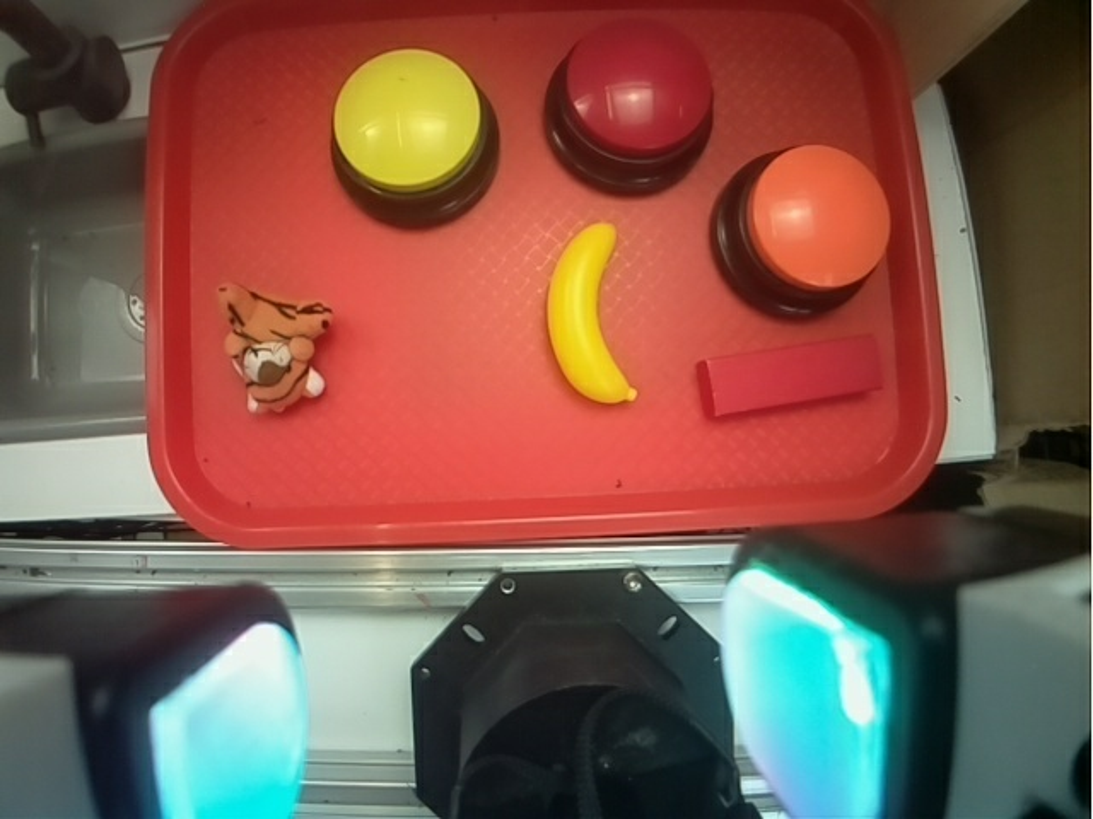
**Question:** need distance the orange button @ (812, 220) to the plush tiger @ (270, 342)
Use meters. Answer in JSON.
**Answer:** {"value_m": 0.27}

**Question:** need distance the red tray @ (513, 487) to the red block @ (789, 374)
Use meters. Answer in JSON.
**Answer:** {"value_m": 0.16}

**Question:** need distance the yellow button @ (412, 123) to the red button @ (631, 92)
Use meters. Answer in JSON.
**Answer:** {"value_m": 0.11}

